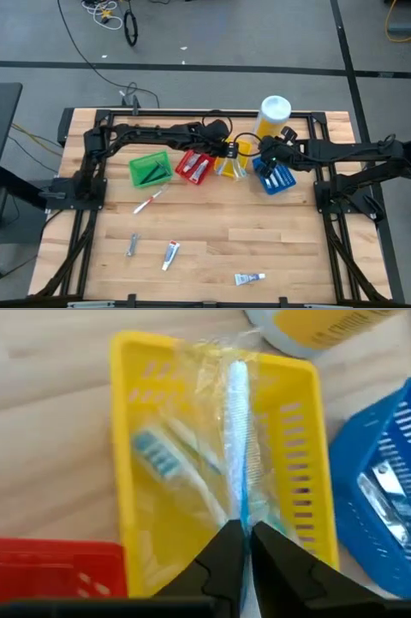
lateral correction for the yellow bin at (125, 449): Left.
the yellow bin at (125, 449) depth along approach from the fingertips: 14 mm.
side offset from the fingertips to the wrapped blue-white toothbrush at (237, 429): 4 mm to the left.
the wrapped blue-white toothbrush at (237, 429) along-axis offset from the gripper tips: 16 mm.
